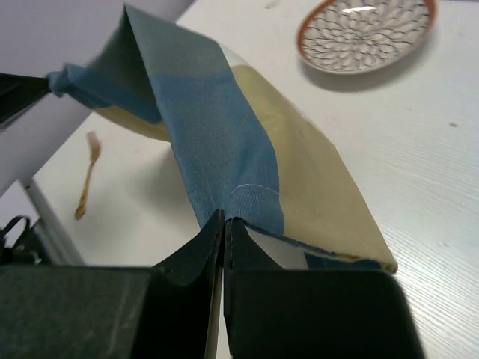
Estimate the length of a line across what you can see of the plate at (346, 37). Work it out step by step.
Real size ≈ 19.6 cm
Edge pixels: (297, 37), (424, 37)
Size in pixels = 424 - 297 = 127 px
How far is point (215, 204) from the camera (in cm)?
16.1
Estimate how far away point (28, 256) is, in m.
0.53
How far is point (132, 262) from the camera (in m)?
0.47
